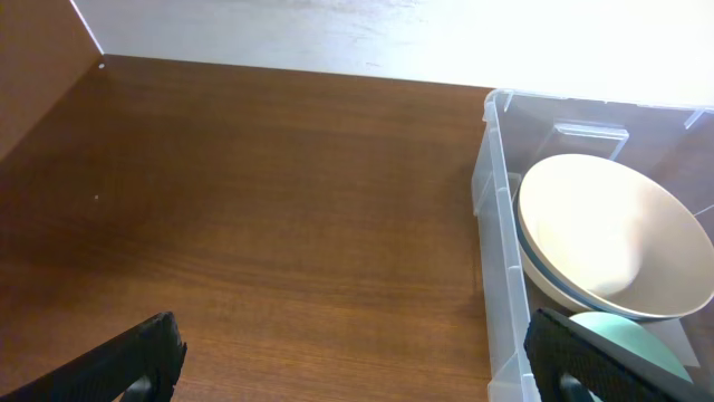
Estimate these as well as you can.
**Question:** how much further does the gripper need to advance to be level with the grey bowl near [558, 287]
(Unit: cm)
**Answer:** The grey bowl near [558, 287]: 21.5 cm.

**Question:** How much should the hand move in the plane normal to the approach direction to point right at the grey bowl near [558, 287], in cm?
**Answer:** Go 20.0 cm right and 16.2 cm down.

